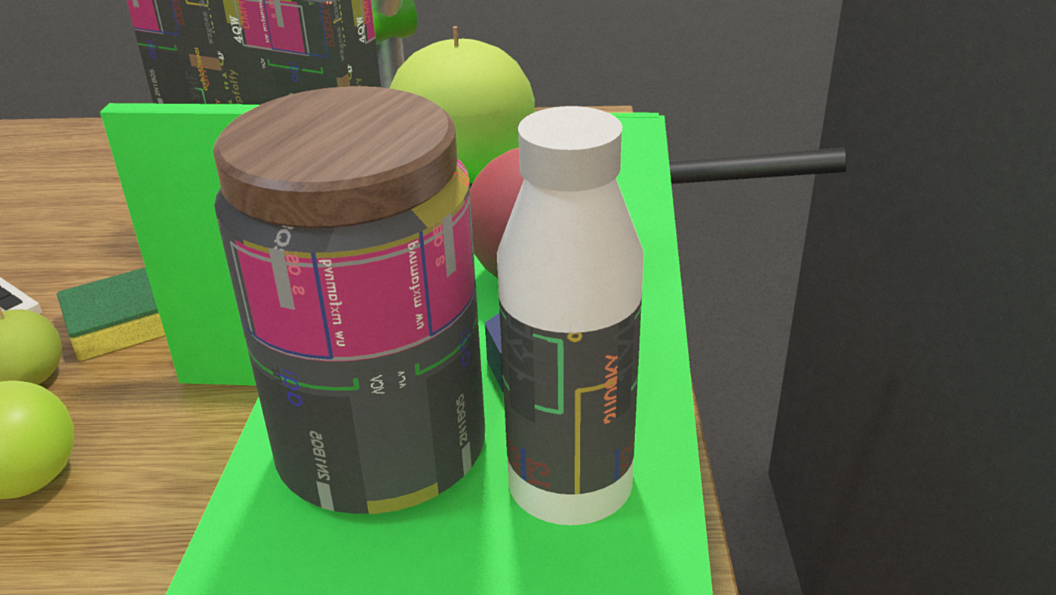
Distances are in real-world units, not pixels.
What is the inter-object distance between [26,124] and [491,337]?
107.7cm

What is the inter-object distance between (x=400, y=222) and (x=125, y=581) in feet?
1.50

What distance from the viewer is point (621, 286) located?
289mm

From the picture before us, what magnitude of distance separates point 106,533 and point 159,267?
0.640ft

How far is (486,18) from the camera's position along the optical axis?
3625 millimetres

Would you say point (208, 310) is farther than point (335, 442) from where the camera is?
Yes

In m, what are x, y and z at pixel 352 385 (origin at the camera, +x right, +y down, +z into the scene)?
(-0.055, 0.028, 0.305)

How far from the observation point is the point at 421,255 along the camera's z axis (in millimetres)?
290

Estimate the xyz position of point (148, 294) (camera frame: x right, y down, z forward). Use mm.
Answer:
(-334, -3, 849)

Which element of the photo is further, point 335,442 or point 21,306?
point 21,306

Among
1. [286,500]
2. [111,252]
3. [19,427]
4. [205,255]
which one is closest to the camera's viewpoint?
[286,500]

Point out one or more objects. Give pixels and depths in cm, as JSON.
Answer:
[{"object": "jar", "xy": [356, 292], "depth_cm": 28.6}, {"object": "bottle", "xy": [570, 320], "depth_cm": 29.0}]

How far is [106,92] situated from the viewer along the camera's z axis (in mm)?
3108

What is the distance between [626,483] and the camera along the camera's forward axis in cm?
34.2

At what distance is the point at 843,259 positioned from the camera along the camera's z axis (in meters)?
1.19

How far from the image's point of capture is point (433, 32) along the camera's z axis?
3.51 metres

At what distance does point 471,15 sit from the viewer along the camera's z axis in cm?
365.9

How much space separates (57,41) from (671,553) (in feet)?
12.45
